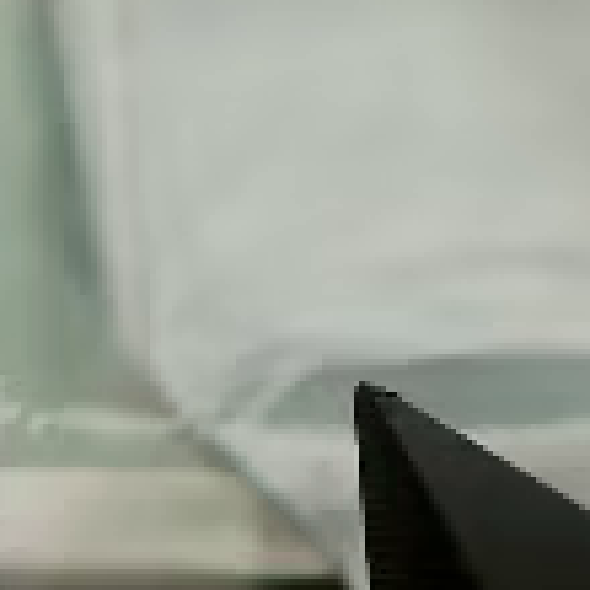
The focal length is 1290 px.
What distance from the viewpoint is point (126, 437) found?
283 millimetres

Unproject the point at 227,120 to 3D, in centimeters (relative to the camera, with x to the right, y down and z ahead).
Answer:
(-1.1, -3.0, 21.8)

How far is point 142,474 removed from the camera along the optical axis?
296mm

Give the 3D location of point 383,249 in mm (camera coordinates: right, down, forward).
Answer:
(17, -9, 250)

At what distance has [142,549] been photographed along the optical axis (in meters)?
0.32

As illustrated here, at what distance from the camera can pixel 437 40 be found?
0.702 feet

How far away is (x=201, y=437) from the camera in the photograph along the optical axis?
288 millimetres

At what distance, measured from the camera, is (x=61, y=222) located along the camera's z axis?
230mm

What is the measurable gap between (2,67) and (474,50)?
78 millimetres

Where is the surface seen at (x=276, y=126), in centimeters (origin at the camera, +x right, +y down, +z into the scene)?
(-0.3, -2.9, 22.1)

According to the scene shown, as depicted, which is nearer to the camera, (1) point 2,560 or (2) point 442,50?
(2) point 442,50

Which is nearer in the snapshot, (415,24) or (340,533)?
(415,24)

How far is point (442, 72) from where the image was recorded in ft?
0.72

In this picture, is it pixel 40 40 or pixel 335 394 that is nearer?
pixel 40 40

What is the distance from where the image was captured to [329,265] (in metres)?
0.25

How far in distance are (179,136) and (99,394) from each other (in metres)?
0.07

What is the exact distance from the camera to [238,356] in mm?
269

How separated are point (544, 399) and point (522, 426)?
0.41 inches

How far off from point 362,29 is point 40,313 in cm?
8.5

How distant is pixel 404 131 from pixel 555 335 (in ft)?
0.24

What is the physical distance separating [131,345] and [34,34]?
0.08m
